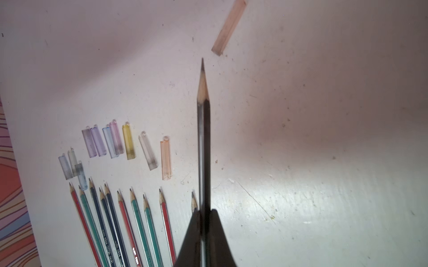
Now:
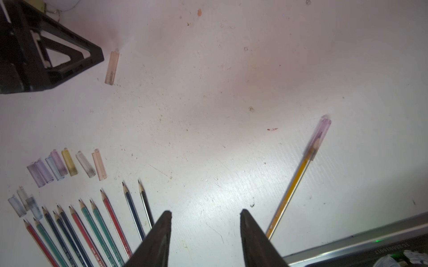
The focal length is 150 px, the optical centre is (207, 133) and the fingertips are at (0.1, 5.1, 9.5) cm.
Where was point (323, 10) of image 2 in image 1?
out of view
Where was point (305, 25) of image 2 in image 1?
out of view
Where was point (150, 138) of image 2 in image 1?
[255, 149]
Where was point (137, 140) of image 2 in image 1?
[230, 145]
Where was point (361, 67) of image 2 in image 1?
out of view
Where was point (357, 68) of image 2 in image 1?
out of view
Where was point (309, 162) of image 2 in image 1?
out of view
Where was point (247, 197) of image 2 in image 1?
out of view
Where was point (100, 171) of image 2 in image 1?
[165, 167]
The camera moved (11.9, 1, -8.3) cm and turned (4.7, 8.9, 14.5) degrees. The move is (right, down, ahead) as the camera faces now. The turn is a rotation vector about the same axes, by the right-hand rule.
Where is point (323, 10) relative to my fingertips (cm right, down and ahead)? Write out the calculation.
Same point in image 1: out of view, so can't triangulate
Depth by eye ≈ 17.4 cm
Right of the camera ≈ 13.6 cm
Down from the camera ≈ -13.4 cm
Offset = (right, down, depth) - fingertips = (13.6, -13.4, 17.4) - (0.1, 5.1, 9.5) = (13.5, -18.5, 7.9) cm
Between the fingers? no
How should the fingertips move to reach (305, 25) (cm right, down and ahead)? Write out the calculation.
Same point in image 1: out of view, so can't triangulate
Depth by eye ≈ 17.9 cm
Right of the camera ≈ 11.8 cm
Down from the camera ≈ -12.1 cm
Offset = (right, down, depth) - fingertips = (11.8, -12.1, 17.9) - (0.1, 5.1, 9.5) = (11.7, -17.2, 8.4) cm
Between the fingers? no
